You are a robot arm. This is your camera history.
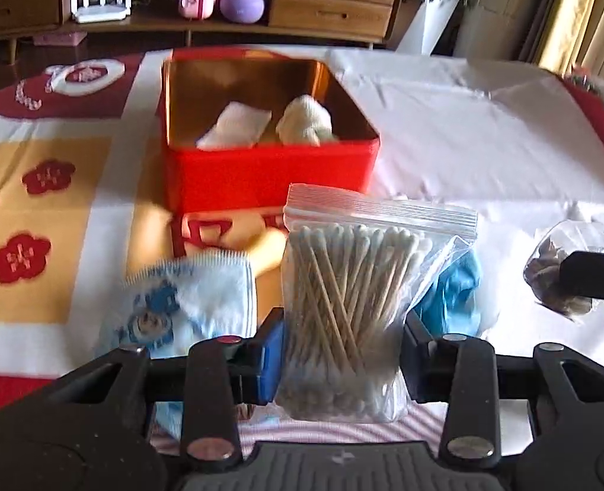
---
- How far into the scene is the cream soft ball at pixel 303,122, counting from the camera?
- The cream soft ball at pixel 303,122 sits about 38.9 cm away.
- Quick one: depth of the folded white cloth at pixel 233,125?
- That's 44.2 cm.
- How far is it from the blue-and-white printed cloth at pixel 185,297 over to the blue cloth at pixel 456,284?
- About 16.9 cm, straight-line.
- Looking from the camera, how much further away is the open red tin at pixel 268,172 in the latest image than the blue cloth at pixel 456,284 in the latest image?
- 7.0 cm more distance.
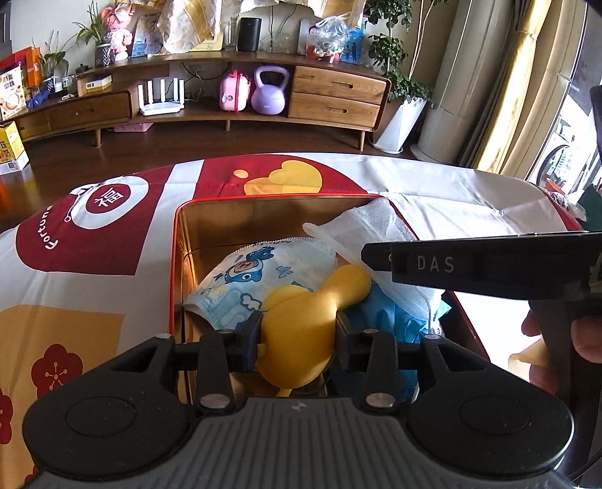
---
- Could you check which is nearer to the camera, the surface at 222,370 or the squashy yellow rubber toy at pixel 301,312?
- The surface at 222,370, I think.
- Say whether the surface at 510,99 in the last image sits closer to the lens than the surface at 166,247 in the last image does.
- No
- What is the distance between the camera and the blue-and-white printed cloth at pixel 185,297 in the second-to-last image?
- That's 25.1 cm.
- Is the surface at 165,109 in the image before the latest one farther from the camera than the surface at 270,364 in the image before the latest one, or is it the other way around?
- It would be the surface at 165,109 in the image before the latest one.
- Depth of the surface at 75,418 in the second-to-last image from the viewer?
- 6.5 cm from the camera.
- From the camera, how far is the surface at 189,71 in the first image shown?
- The depth is 44.6 cm.
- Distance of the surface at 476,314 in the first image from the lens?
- That's 29.1 cm.
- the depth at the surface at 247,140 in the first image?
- 42.9 cm or so.
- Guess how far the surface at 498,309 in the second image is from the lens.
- Around 25.1 cm.
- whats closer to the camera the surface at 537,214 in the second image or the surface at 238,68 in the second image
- Going with the surface at 537,214 in the second image.
